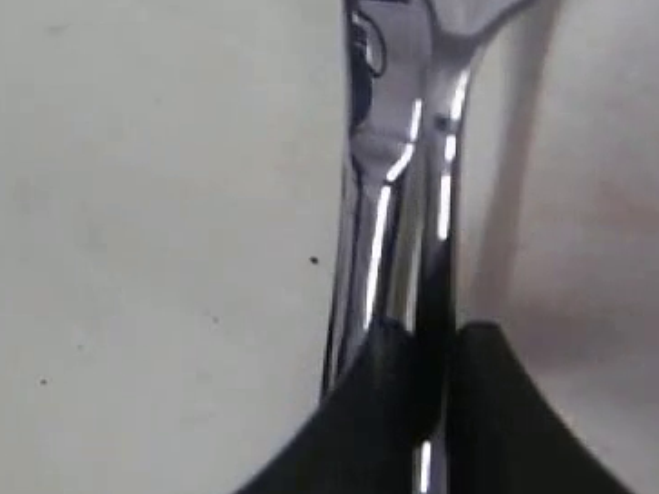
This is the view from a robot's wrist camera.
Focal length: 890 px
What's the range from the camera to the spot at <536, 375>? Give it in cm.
Estimated at 13.1cm.
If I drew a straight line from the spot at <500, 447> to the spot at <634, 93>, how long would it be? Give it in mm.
Approximately 48mm.
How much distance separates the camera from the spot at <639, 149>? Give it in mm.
Somewhere near 110mm.
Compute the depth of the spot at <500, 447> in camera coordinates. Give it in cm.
I'd say 8.6cm.
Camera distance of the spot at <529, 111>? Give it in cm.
Depth: 11.6cm.
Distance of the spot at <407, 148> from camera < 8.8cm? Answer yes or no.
No.
